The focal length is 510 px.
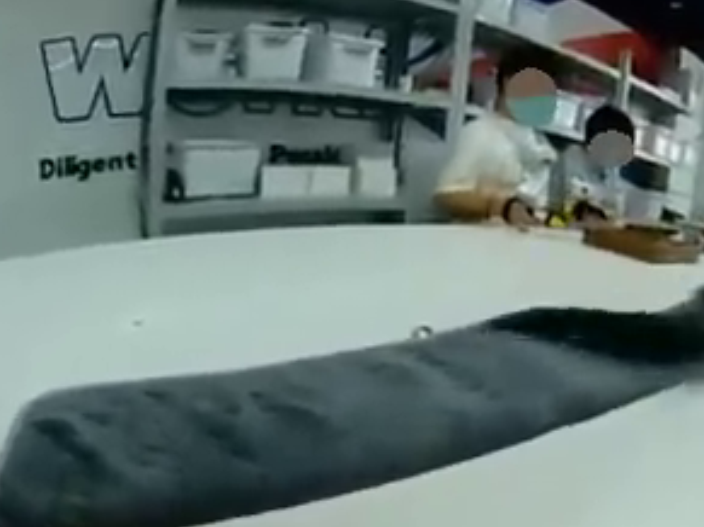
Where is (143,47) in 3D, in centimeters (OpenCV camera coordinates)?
(-112.6, -120.4, 243.2)

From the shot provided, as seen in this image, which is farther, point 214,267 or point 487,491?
point 214,267

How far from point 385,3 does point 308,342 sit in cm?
259.7

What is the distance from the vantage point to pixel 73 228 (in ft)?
8.020

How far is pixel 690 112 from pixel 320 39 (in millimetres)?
3645

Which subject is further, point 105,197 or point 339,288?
point 105,197

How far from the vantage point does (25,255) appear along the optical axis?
7.612 ft

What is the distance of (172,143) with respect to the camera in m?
2.395

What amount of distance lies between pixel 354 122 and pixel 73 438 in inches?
118.53

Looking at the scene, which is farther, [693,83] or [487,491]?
[693,83]

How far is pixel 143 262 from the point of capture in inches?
34.09

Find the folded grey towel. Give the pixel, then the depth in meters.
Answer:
(339, 424), 0.325 meters

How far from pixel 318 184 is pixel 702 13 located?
3.835m

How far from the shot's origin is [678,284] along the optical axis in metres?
0.958

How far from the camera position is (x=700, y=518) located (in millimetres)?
229

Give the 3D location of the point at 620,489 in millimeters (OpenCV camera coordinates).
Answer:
(168, 137, 266)

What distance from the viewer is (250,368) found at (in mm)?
416

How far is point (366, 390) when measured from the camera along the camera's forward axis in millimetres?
376
